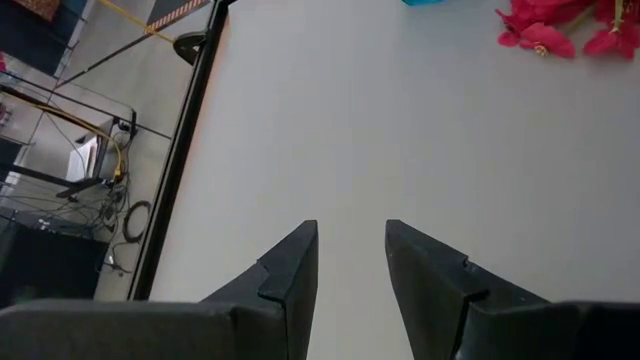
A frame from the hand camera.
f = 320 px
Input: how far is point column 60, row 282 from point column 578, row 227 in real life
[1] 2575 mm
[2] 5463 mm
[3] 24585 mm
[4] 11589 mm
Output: 1
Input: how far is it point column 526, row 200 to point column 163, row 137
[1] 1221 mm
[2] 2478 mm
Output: 2
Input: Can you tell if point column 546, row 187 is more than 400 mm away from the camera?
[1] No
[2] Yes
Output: 1
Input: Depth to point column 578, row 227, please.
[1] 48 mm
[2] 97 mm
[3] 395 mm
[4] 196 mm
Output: 4
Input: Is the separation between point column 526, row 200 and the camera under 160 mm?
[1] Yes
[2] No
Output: 2
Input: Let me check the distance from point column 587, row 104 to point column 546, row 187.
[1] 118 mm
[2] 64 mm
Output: 2
